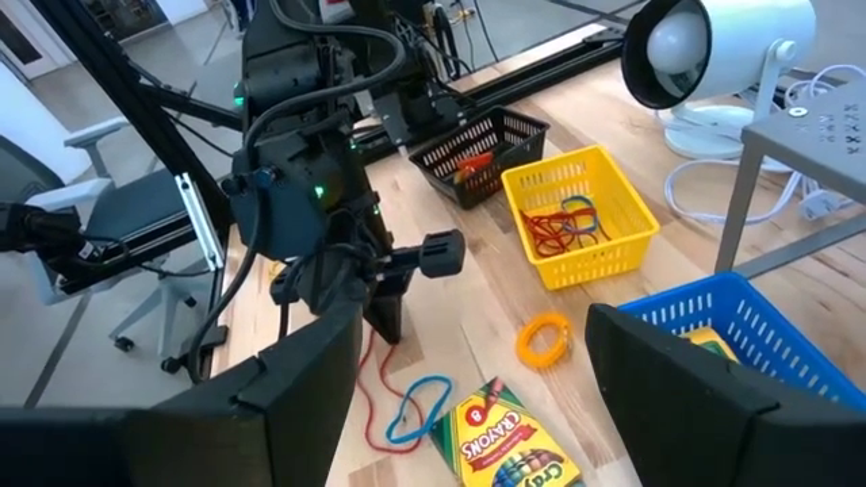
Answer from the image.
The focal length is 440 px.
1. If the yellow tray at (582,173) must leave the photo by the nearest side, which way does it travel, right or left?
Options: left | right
right
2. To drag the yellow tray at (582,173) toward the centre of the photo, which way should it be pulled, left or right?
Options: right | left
left
